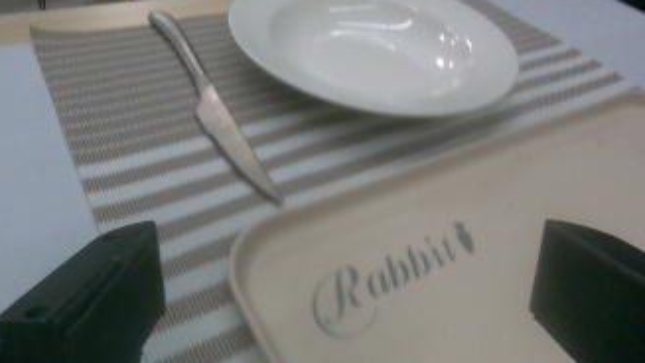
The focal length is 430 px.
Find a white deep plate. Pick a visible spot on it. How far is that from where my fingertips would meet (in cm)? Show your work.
Where the fingertips would meet: at (344, 237), depth ≈ 11.2 cm
White deep plate: at (371, 40), depth ≈ 35.6 cm
Forward = object depth - fingertip depth = 35.6 - 11.2 = 24.4 cm
Right of the fingertips ≈ 4.6 cm
Down from the fingertips ≈ -15.0 cm
Distance = √(forward² + right² + down²) = √(24.4² + 4.6² + (-15.0)²) = 29.0 cm
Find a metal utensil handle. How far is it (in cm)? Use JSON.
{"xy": [164, 22], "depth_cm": 33.7}
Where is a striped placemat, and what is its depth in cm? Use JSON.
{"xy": [156, 174], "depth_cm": 23.4}
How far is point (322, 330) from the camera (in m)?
0.182
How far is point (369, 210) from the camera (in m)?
0.230
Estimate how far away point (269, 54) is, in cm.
28.4
